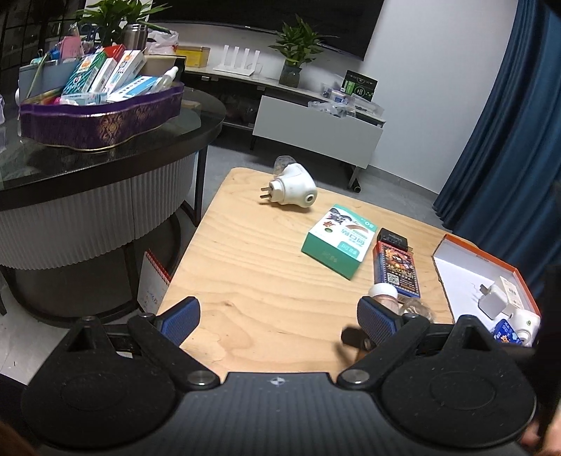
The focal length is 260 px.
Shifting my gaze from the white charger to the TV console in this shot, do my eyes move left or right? left
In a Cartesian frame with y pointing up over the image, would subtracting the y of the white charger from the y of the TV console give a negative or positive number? positive
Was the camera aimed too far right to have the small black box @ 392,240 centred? no
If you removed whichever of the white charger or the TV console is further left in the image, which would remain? the white charger
